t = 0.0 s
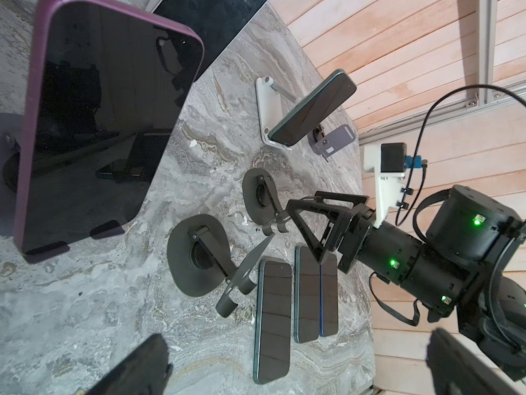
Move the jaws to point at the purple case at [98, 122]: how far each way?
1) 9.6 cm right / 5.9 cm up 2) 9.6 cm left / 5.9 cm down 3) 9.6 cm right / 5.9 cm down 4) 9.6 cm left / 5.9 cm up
4) 9.6 cm left / 5.9 cm up
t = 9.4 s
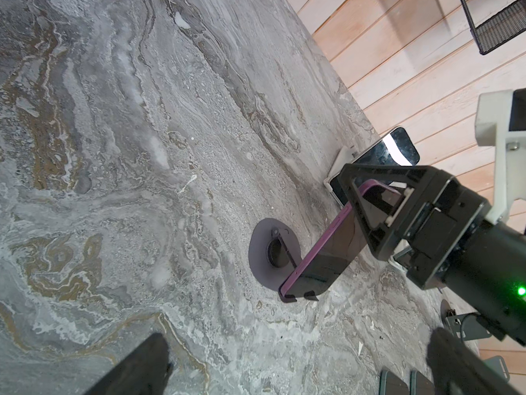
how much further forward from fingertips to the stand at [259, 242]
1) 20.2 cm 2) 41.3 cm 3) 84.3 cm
1) 20.2 cm
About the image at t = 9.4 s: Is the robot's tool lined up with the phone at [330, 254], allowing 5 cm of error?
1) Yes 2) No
2) No
